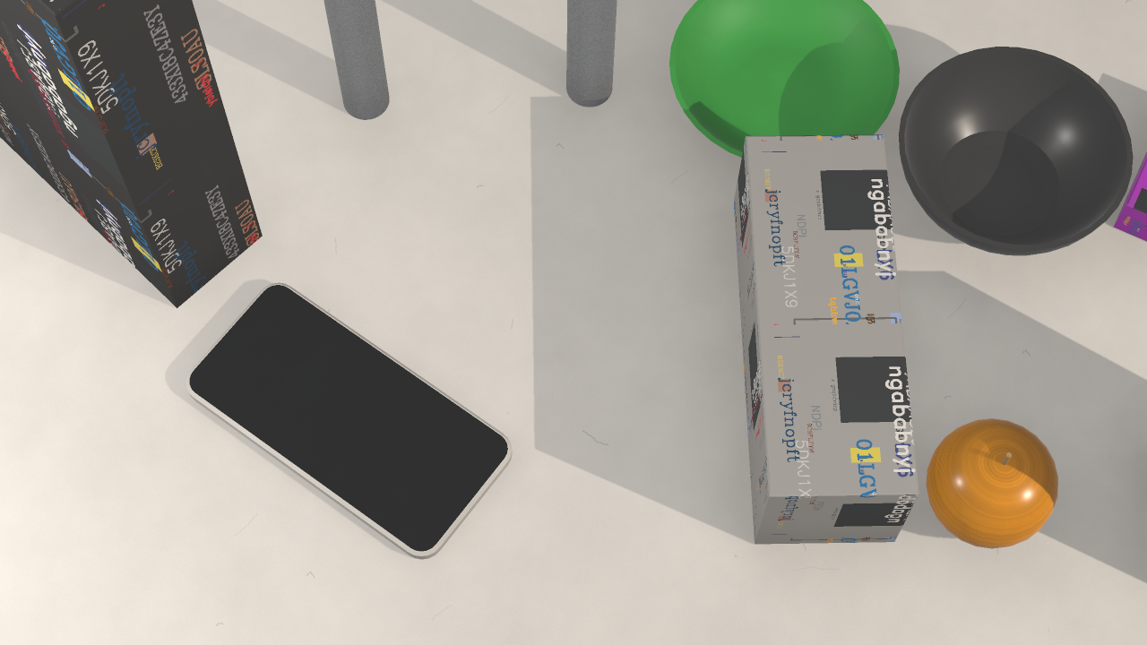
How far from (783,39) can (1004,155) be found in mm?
136

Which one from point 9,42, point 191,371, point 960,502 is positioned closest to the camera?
point 9,42

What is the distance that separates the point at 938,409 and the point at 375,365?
0.29 metres

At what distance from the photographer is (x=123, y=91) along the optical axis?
827 mm

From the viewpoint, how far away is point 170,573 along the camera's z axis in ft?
3.09

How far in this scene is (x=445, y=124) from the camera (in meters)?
1.05

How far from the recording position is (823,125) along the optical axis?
104.5 cm

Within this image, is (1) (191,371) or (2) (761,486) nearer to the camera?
(2) (761,486)

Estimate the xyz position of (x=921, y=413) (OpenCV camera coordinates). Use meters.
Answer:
(0.176, 0.046, 0.981)

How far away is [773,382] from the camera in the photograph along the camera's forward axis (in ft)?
2.98

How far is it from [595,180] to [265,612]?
11.28 inches

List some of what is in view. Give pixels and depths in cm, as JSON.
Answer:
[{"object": "box", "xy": [823, 341], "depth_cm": 91.9}]

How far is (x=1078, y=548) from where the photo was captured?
0.95 m

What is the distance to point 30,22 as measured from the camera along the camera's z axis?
795mm

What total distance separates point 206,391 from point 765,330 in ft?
0.93

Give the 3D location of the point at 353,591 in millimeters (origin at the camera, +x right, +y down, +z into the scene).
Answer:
(-107, 130, 940)

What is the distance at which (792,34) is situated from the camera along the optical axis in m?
1.07
